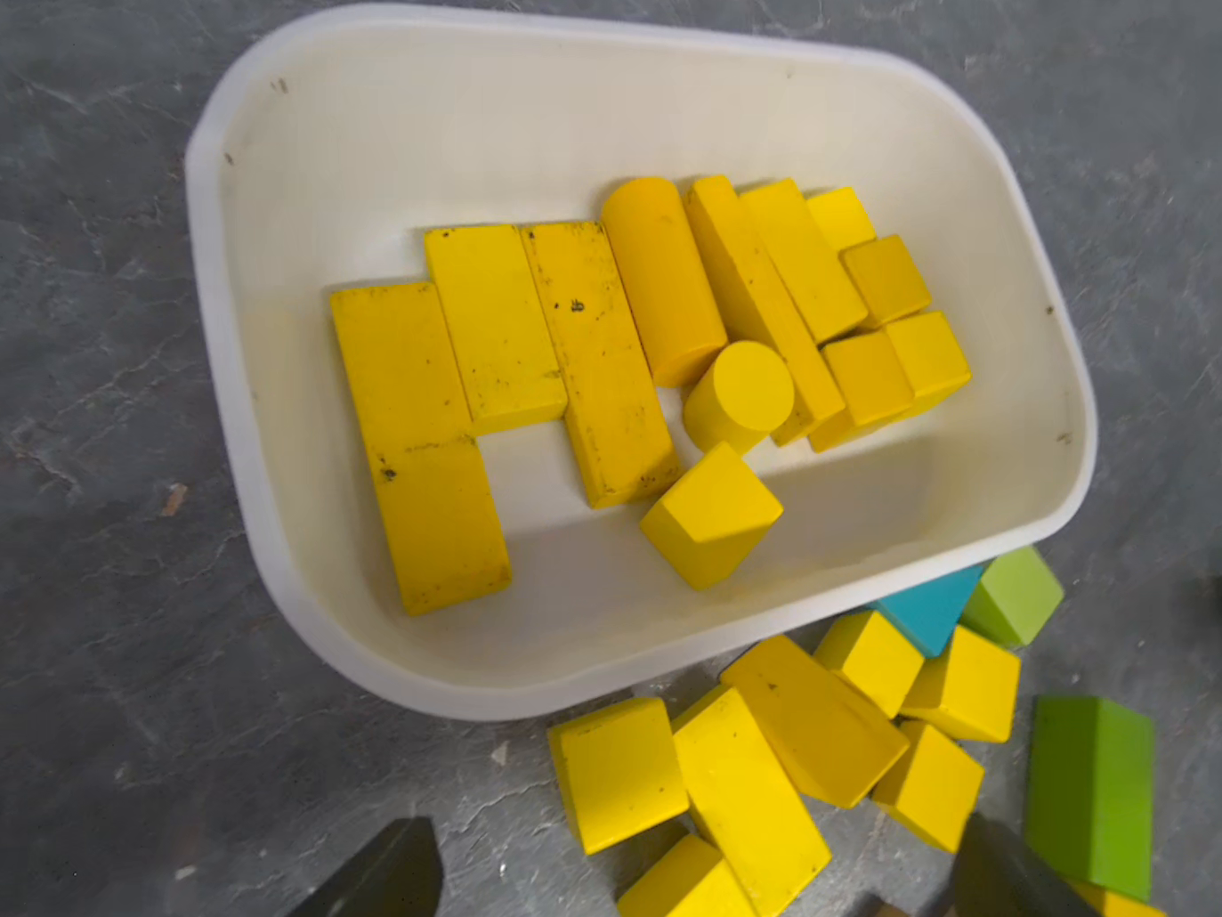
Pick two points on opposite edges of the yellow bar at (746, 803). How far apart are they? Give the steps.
Physical span: about 3.0 cm
Edges: (703, 828), (789, 779)
Apparent span = sqrt((789 - 703)^2 + (828 - 779)^2) = 99 px
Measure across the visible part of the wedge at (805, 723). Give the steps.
Physical span: about 3.1 cm
Edges: (775, 754), (846, 683)
Apparent span = sqrt((846 - 775)^2 + (754 - 683)^2) = 100 px
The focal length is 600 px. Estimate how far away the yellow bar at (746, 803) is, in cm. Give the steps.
Depth = focal length * physical span / apparent span = 600 * 3.0 / 99 = 18.2 cm
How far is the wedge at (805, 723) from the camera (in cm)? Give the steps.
Depth = focal length * physical span / apparent span = 600 * 3.1 / 100 = 18.6 cm
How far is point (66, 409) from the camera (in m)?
0.16
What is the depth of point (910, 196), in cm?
23.4
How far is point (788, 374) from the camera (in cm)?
19.9
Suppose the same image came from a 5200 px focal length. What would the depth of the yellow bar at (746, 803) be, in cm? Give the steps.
Depth = focal length * physical span / apparent span = 5200 * 3.0 / 99 = 157.6 cm
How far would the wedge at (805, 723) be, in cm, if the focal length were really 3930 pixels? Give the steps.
Depth = focal length * physical span / apparent span = 3930 * 3.1 / 100 = 121.8 cm
